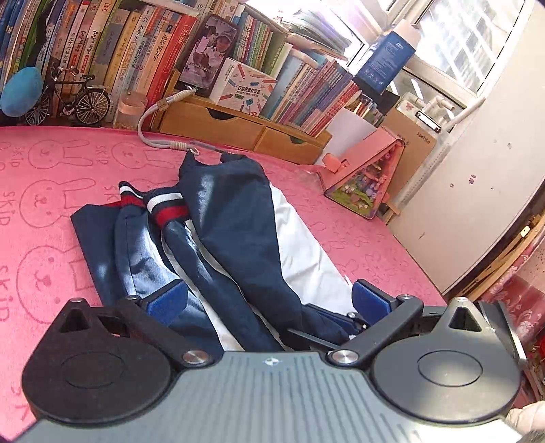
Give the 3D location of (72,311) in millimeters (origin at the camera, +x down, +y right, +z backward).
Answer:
(34, -76, -70)

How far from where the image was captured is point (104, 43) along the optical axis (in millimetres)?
272

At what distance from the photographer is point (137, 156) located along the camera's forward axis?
1.150 ft

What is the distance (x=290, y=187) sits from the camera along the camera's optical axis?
0.574 m

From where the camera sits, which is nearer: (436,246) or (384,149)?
(384,149)

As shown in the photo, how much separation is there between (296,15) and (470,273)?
2.918ft

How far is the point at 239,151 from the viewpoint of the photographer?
22.06 inches

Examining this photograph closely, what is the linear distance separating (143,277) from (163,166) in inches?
9.64

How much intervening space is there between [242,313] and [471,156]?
795 mm

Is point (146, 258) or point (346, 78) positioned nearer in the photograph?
point (146, 258)

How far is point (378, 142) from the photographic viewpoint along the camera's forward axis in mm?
601

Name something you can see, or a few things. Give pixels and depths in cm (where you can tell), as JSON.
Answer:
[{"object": "books", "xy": [136, 58], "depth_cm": 32.4}, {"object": "jacket", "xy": [235, 235], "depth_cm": 24.4}, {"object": "pink bench", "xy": [51, 191]}]

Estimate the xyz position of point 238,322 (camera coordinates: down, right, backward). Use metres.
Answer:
(0.079, -0.025, -0.186)

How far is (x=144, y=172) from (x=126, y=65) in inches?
8.23

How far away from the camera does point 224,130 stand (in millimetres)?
510

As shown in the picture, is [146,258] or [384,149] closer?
[146,258]

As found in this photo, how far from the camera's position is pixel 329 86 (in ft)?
2.059

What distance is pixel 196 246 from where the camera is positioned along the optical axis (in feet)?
0.715
